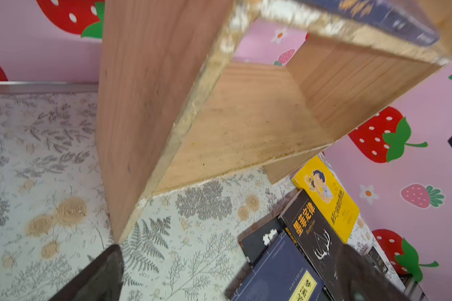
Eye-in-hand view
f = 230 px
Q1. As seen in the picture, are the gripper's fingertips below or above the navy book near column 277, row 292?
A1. above

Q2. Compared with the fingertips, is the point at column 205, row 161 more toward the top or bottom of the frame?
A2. top

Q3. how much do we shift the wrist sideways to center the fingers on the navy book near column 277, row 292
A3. 89mm right

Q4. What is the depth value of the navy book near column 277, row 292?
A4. 443mm

